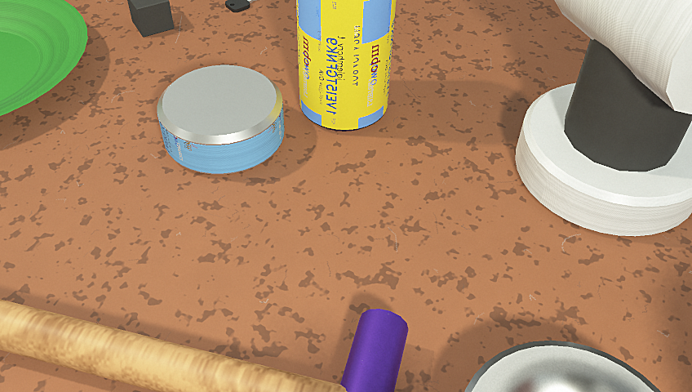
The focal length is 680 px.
Q: Report the point-to-point distance between point (551, 241) and the cube seen at (151, 15). Measure in cm. A rough figure will do.
A: 37 centimetres
Q: Given the can seen at (221, 119) and the cube seen at (151, 15), return the one farther from the camera.
A: the cube
Q: Camera distance of point (539, 352), in cm? A rough figure will do.
A: 34 centimetres
Q: Based on this photo, what's the distance between the can seen at (221, 119) and point (3, 273), in cm? A rough figure will do.
A: 16 centimetres
Q: Which one is more in the foreground, point (640, 19) or point (3, 273)?
A: point (640, 19)
Q: What is the depth value of point (312, 35), in cm? A rough figure will do.
A: 44 centimetres
